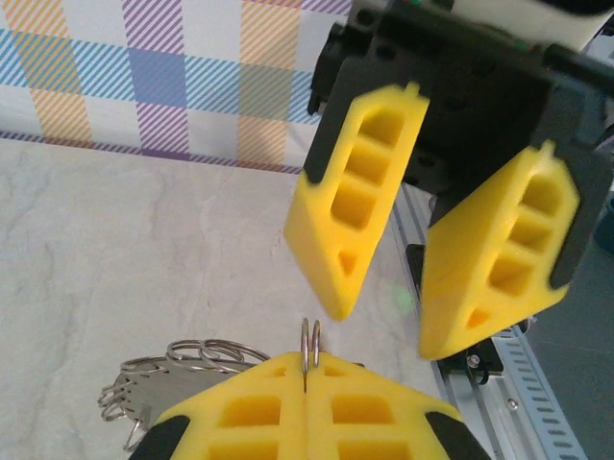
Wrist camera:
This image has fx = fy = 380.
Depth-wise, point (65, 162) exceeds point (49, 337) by 23.3 cm.
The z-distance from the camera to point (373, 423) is 7.3 cm.
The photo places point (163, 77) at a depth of 61.6 cm.
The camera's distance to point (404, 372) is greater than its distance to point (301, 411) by 32.9 cm.
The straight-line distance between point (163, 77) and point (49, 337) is 43.8 cm.
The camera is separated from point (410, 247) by 54.5 cm.
